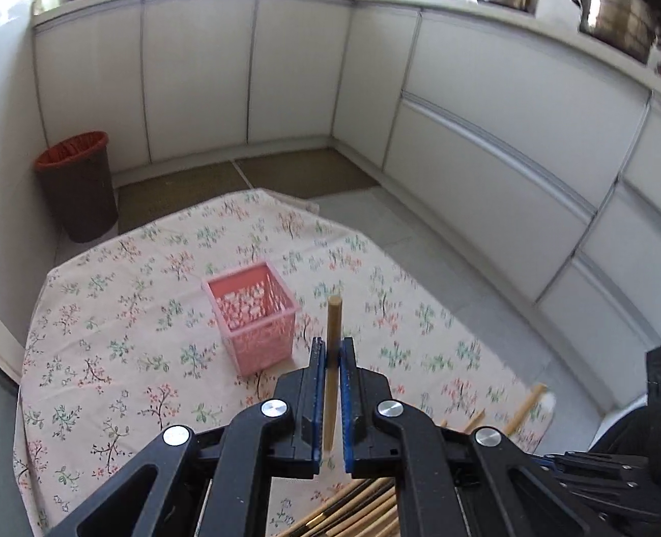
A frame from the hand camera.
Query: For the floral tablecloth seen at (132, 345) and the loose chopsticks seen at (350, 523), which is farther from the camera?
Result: The floral tablecloth is the farther one.
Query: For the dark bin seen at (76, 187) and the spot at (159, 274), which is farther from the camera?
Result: The dark bin seen at (76, 187) is the farther one.
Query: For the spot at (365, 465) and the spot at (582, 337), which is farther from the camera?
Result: The spot at (582, 337) is the farther one.
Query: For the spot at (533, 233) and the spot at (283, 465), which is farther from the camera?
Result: The spot at (533, 233) is the farther one.
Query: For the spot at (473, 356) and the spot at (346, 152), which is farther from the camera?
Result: The spot at (346, 152) is the farther one.
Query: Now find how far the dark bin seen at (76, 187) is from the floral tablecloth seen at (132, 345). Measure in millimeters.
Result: approx 674 mm
